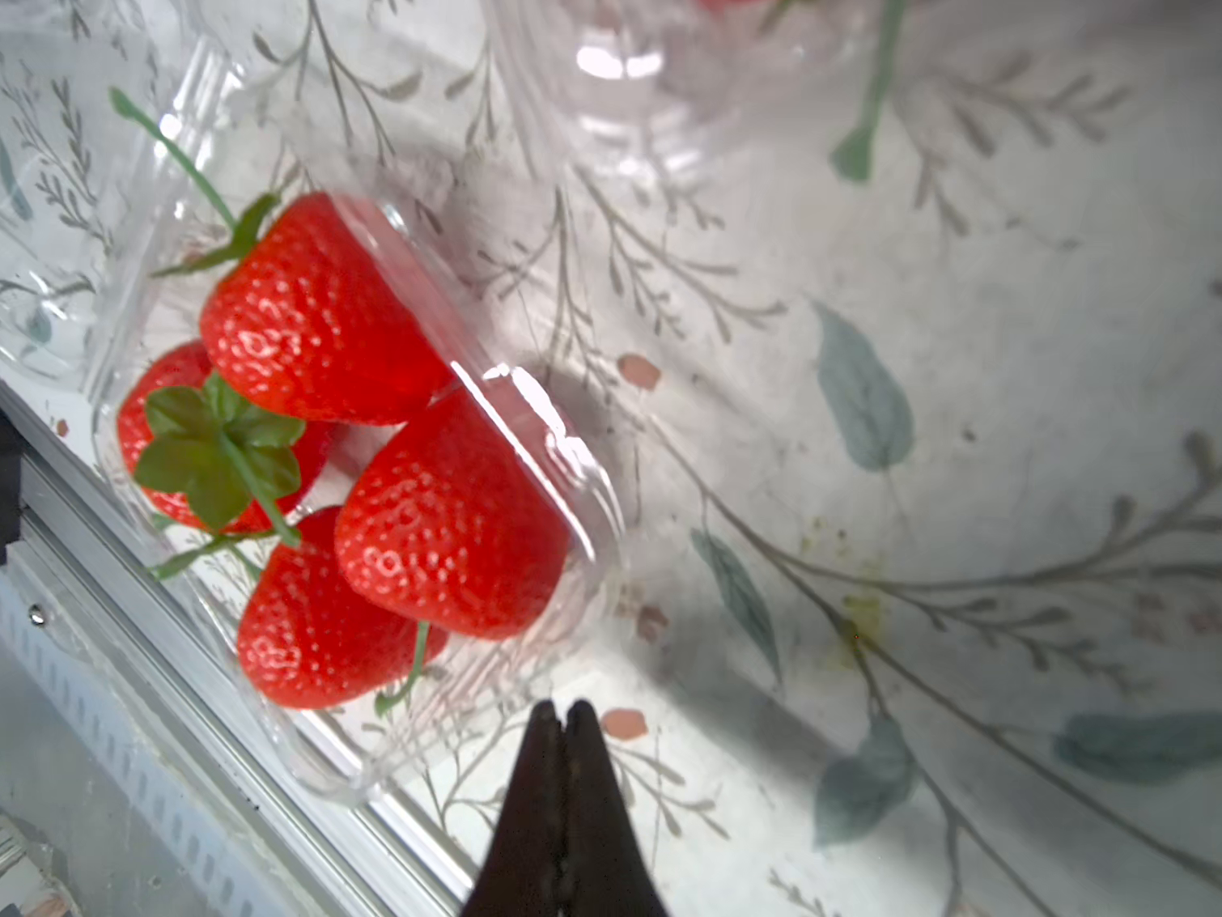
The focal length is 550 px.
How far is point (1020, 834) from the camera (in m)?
0.087
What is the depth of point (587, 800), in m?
0.069
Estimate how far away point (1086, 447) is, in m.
0.074
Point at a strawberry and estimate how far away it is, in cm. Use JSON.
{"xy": [321, 645], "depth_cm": 10.9}
